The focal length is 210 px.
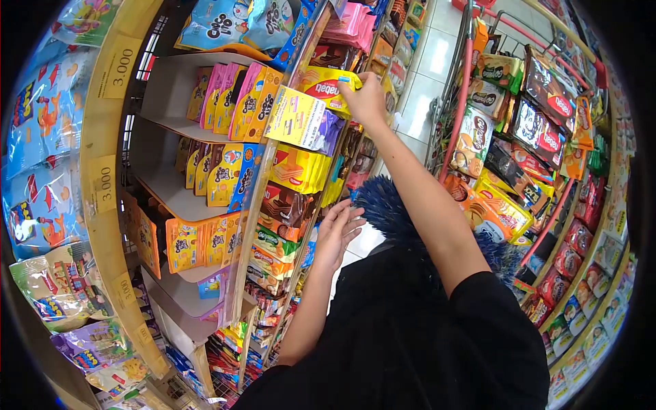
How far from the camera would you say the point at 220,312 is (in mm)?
387

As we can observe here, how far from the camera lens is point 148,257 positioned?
0.814 ft

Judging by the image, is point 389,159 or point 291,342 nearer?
point 389,159

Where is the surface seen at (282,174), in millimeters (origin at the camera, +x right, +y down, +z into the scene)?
(-84, -67, 445)

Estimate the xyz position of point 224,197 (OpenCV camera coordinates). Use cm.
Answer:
(-15.3, -1.2, 31.1)

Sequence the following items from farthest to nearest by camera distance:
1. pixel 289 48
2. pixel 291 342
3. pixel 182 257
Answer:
pixel 291 342
pixel 182 257
pixel 289 48

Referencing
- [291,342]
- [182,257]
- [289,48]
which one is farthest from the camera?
[291,342]

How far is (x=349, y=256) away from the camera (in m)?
1.318

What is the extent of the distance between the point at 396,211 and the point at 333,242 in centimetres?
13.8

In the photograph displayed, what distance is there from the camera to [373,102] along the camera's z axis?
314mm

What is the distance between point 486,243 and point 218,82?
576mm

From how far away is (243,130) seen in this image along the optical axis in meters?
0.260

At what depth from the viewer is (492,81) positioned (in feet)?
0.826

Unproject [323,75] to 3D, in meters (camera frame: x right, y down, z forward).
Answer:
(0.005, -0.262, 0.369)

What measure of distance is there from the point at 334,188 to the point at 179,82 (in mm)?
595

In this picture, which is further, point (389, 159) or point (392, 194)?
point (392, 194)

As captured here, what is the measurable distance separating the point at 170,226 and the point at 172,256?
0.194 ft

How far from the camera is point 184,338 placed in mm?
362

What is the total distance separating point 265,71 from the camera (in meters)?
0.232

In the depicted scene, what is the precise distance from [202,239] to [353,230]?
28.2cm

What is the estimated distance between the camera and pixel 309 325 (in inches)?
13.90

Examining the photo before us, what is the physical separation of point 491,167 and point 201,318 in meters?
0.660

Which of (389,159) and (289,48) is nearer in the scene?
(289,48)
